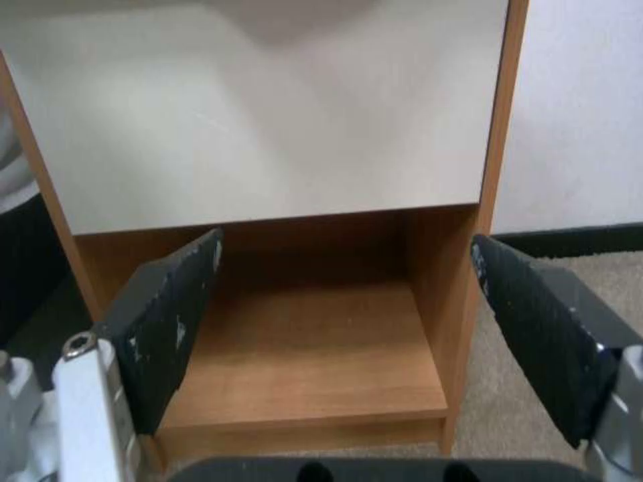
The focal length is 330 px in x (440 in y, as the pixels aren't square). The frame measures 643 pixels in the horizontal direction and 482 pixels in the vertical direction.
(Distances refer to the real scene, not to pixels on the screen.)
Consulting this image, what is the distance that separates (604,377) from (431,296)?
1.249ft

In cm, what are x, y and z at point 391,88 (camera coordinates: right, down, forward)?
(5.1, -8.5, 24.0)

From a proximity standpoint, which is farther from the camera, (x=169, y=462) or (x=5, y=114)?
(x=169, y=462)

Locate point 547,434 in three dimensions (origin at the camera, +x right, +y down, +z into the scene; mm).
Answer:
(305, 196, 436)

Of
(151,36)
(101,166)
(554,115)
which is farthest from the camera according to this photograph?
(554,115)

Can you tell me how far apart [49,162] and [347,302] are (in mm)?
393

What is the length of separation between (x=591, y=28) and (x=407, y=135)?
19.17 inches

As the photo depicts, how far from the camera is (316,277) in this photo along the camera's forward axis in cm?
57.4

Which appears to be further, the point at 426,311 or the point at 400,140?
the point at 426,311

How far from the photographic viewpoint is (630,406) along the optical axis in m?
0.061

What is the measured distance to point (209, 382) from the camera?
43.7 centimetres

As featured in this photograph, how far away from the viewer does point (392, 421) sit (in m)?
0.407

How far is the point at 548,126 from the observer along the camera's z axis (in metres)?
0.574

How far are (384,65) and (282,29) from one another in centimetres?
7.4

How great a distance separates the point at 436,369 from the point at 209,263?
38.3 cm

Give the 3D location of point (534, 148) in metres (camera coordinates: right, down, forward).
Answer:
(0.388, -0.127, 0.590)

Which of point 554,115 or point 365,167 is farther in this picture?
point 554,115

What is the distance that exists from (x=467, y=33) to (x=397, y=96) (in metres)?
0.056

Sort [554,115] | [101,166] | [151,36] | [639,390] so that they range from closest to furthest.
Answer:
1. [639,390]
2. [151,36]
3. [101,166]
4. [554,115]

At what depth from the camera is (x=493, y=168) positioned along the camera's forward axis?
0.267 metres

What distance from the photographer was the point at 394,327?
483 millimetres

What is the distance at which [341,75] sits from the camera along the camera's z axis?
23.6 cm

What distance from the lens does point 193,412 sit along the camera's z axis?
410 mm
